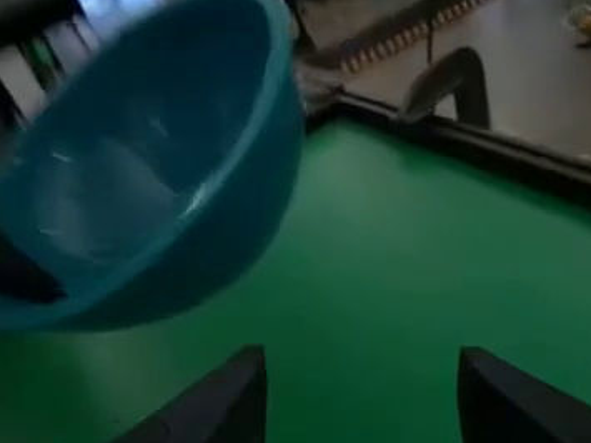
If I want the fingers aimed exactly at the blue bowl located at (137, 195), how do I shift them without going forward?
Left 92 millimeters and up 1 millimeter.
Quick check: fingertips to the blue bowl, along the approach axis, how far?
Approx. 150 millimeters.
